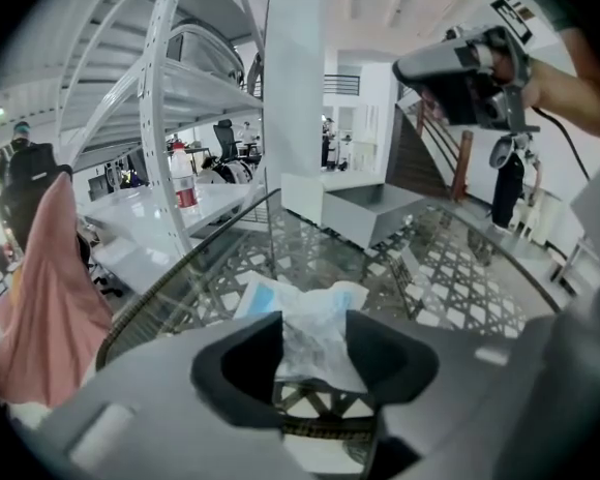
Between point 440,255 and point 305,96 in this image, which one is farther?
point 305,96

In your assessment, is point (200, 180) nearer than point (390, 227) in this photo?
No

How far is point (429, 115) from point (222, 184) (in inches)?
196.53

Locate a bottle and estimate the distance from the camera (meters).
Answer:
(183, 185), 0.391 meters

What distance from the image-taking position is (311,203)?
11.83 inches

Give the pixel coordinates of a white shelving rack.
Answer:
(168, 97)

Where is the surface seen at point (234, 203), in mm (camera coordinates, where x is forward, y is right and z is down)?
(596, -266, -147)

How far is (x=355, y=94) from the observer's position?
384.3cm

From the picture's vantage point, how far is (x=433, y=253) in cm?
22.8

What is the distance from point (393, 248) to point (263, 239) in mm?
230

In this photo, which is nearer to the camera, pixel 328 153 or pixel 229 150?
pixel 229 150

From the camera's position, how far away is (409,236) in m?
0.283

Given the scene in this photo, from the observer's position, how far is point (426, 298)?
6.05 inches

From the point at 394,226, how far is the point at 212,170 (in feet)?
4.156

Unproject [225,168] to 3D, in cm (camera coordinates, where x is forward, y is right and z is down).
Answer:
(111.1, -60.1, -56.7)

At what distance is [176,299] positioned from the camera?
0.156 m

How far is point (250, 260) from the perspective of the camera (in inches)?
8.75

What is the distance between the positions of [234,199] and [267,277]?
53.1 cm

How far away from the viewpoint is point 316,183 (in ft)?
0.905
